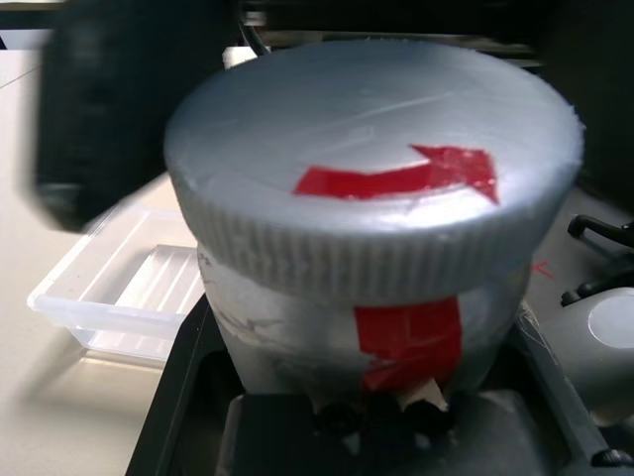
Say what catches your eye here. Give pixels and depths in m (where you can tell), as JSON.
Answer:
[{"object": "box", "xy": [124, 298]}, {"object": "bottle", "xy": [342, 332], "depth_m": 0.058}]

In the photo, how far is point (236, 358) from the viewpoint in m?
0.075

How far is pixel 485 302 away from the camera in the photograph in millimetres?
62

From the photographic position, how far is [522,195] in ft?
0.166

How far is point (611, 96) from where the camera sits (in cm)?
7.4

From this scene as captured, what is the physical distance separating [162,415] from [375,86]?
0.226ft

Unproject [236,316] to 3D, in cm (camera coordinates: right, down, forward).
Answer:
(-1.4, 1.3, 6.5)

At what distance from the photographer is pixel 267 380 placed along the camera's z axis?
0.232 ft

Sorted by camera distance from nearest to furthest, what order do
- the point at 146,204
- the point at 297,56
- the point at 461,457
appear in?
the point at 461,457, the point at 297,56, the point at 146,204

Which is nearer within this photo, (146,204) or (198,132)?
(198,132)

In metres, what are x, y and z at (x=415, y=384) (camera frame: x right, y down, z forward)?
(0.016, 0.024, 0.065)

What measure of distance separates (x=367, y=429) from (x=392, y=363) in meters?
0.010

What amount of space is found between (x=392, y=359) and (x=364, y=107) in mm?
40

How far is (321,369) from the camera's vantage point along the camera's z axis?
2.49 inches

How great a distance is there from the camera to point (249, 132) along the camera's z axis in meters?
0.060

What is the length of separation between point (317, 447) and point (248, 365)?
2.2cm

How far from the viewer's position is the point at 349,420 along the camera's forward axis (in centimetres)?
6.1

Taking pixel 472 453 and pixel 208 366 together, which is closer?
pixel 472 453
